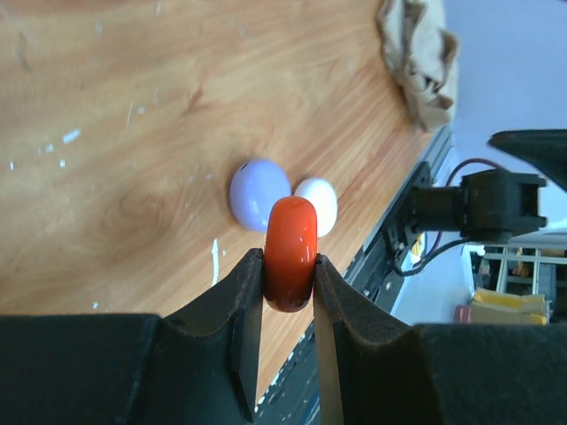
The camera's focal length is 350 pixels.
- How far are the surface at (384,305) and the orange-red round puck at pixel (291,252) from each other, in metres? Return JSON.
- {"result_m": 0.334}
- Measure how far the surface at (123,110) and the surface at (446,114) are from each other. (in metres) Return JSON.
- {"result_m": 0.417}
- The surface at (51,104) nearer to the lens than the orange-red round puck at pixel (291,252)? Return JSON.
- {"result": false}
